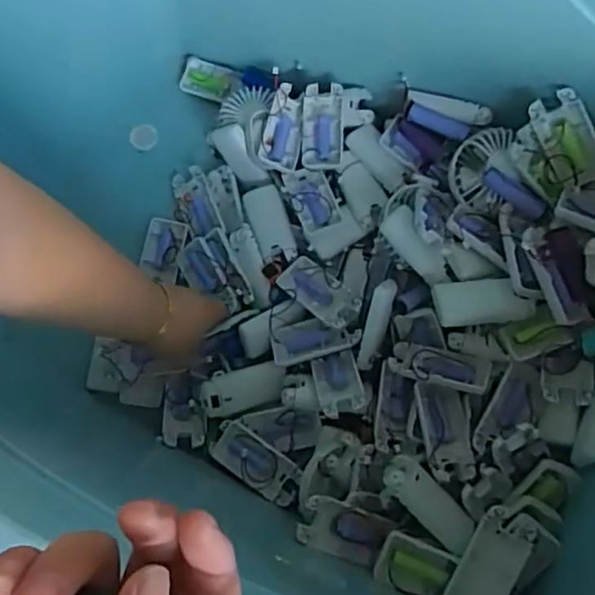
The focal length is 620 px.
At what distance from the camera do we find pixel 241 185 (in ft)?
2.373

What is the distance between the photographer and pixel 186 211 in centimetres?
73.8

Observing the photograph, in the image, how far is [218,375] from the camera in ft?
2.126

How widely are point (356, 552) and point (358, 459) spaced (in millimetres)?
85

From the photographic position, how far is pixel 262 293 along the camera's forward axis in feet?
2.227

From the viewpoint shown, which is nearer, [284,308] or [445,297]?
[445,297]

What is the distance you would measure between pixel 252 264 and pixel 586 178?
13.60 inches

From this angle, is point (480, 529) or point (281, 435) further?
point (281, 435)

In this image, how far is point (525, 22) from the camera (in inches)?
19.72

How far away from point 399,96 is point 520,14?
18.6 centimetres

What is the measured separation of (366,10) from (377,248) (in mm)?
235

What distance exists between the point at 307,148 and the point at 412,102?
120 mm

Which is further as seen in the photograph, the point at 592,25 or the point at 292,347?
the point at 292,347

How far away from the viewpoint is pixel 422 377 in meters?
0.580

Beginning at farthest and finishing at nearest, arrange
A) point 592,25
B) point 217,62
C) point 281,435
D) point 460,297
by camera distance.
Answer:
point 217,62 > point 281,435 > point 460,297 > point 592,25

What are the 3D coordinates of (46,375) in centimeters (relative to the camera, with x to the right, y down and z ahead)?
(-27.7, 8.6, 69.0)

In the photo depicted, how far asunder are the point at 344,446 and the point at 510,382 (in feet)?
0.551

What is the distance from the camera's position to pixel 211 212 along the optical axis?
72.7 centimetres

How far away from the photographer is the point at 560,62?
51.8 cm

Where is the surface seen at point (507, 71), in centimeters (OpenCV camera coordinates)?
(19.0, -20.5, 55.7)

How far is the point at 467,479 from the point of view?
0.548m

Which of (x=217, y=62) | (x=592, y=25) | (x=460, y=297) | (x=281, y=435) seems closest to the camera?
(x=592, y=25)

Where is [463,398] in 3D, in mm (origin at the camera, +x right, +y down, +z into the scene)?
(159, 96, 591)
